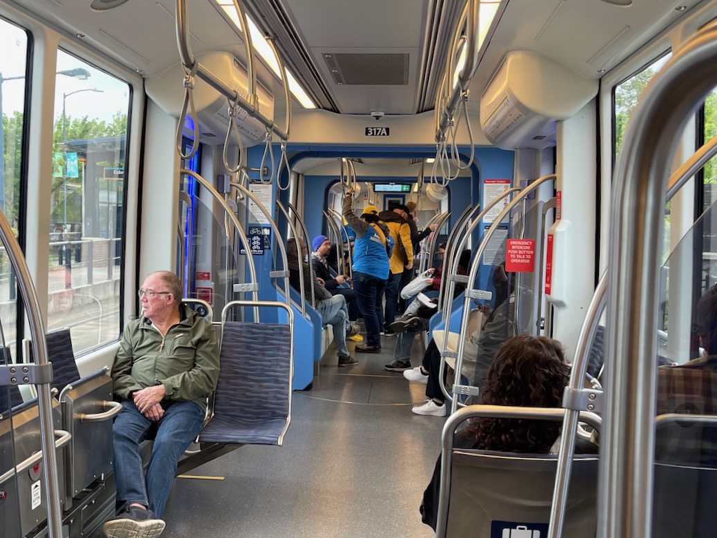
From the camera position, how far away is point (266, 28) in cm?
482

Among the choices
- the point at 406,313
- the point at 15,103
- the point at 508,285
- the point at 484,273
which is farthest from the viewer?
the point at 406,313

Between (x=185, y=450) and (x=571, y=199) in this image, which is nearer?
(x=185, y=450)

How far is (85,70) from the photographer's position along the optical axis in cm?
428

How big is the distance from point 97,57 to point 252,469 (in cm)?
257

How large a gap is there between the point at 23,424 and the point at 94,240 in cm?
275

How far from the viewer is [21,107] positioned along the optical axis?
365 cm

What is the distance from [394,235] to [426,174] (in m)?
4.64

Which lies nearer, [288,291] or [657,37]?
[657,37]

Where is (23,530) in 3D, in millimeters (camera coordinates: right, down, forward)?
(-872, 681, 1920)

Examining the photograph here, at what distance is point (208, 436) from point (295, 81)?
3.87 meters

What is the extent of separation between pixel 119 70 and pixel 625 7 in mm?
2820

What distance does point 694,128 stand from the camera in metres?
3.57

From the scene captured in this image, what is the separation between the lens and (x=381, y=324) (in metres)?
10.3

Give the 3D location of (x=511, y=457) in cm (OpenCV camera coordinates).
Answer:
(40, 50, 205)

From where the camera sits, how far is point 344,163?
1097cm

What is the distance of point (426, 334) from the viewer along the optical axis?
35.1ft

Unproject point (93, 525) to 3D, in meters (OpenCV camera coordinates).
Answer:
(-1.29, 1.25, 3.62)

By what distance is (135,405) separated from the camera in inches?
147

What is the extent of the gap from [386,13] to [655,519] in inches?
153

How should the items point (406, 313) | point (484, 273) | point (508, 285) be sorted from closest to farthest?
point (508, 285), point (484, 273), point (406, 313)

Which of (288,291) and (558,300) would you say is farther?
(288,291)

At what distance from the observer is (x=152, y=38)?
167 inches
